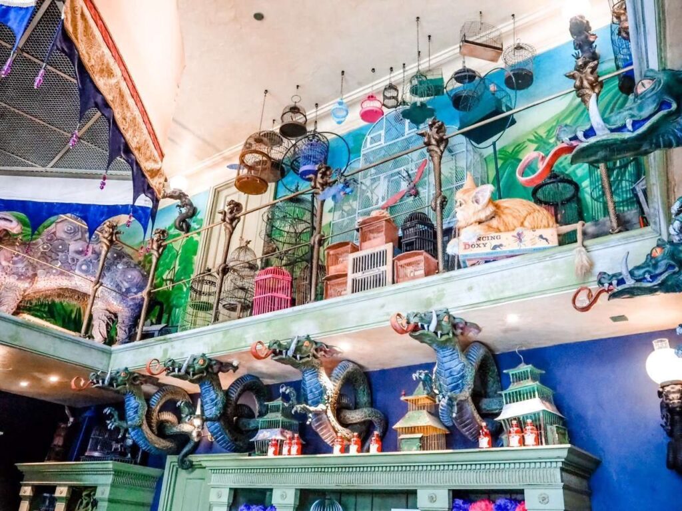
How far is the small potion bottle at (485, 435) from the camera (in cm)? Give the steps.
Edge pixels: (483, 421), (483, 448)
Real size ~ 17.0 cm
Size in the image = 448 - 421 = 27 px
Focal length ~ 550 px
Depth = focal length * real size / size in the image = 550 * 17.0 / 27 = 346.3 cm
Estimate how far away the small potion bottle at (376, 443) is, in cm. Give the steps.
Edge pixels: (375, 431), (375, 453)
Real size ~ 15.6 cm
Size in the image = 453 - 431 = 22 px
Depth = focal length * real size / size in the image = 550 * 15.6 / 22 = 390.0 cm
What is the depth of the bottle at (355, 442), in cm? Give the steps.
Edge pixels: (355, 432), (355, 454)
Real size ~ 14.9 cm
Size in the image = 454 - 432 = 22 px
Depth = focal length * real size / size in the image = 550 * 14.9 / 22 = 372.5 cm
